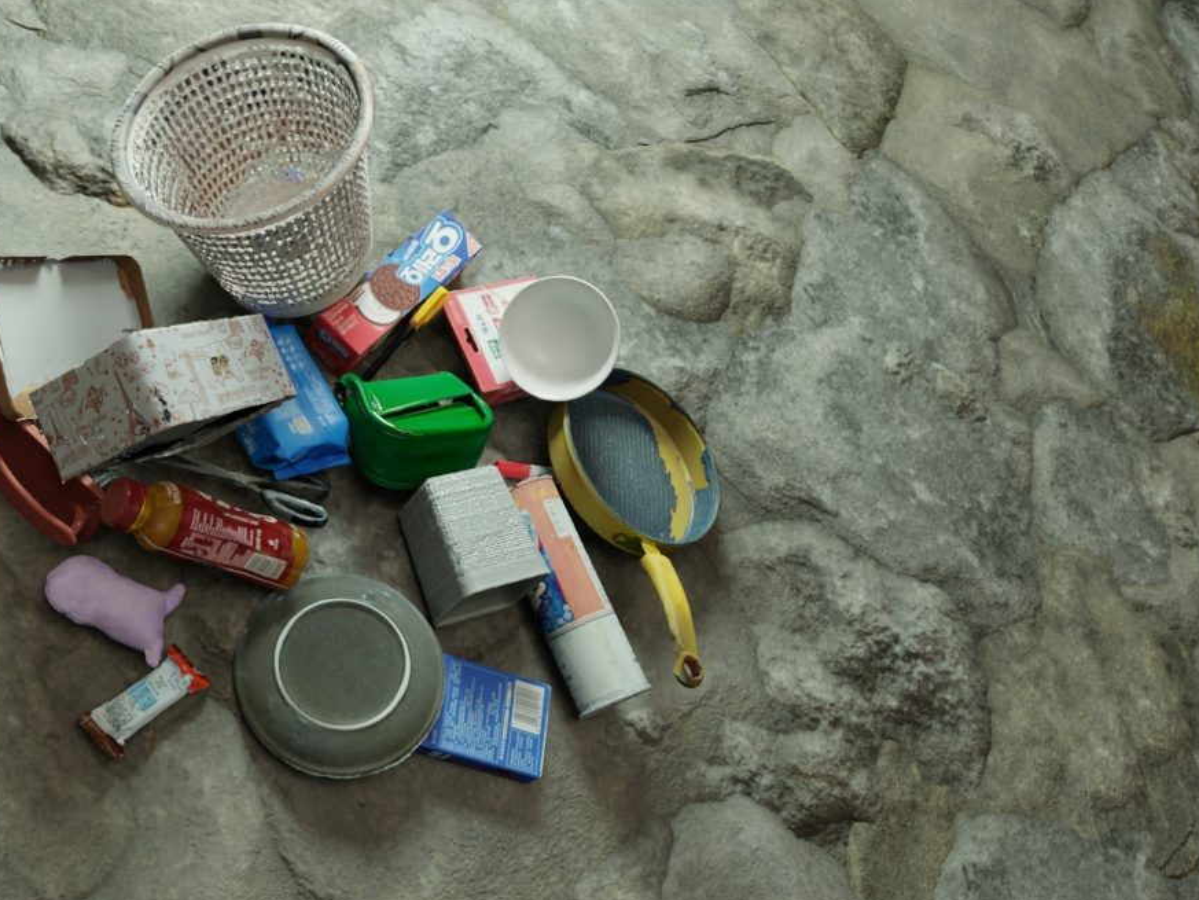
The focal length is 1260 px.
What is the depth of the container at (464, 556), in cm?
112.8
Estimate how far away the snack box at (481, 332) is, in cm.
127.0
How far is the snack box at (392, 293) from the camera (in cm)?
123.7
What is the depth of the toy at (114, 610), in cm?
100.5
